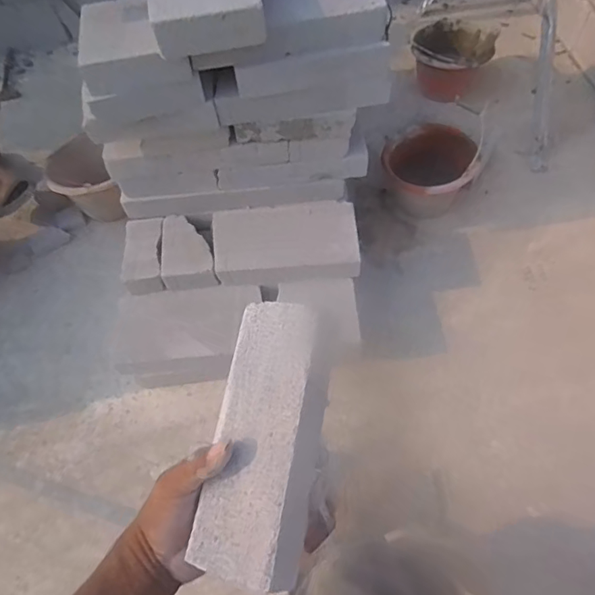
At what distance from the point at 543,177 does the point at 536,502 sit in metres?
1.07

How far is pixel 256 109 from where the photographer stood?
112.0 centimetres

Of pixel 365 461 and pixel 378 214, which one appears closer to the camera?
pixel 365 461

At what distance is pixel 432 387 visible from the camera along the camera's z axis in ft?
4.44

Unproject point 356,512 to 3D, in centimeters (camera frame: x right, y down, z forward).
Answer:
(13.8, 50.1, 120.4)

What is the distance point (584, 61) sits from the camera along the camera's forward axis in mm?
1997

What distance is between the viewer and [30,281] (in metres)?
1.57

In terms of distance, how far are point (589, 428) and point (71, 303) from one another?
1.48 metres

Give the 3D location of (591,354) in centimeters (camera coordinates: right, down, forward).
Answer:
(81.5, 15.8, 140.6)

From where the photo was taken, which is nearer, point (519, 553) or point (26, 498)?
point (519, 553)

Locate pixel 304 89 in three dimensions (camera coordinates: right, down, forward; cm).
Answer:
(1.6, -45.9, 109.3)

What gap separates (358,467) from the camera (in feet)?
4.13

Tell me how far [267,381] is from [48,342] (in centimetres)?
131.0

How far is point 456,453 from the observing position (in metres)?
1.28

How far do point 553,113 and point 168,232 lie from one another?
1375 mm

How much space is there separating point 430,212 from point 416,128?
0.882 feet

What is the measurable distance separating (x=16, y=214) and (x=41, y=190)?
0.12m

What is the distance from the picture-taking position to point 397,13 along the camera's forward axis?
224.5cm

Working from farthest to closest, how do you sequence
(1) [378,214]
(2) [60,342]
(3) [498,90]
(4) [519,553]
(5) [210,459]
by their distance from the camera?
(3) [498,90] → (1) [378,214] → (2) [60,342] → (4) [519,553] → (5) [210,459]

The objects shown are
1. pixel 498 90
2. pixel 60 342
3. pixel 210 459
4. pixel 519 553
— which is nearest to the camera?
pixel 210 459

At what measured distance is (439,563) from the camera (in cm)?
115.2

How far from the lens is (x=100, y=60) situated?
36.97 inches

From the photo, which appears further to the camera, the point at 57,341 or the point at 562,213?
the point at 562,213
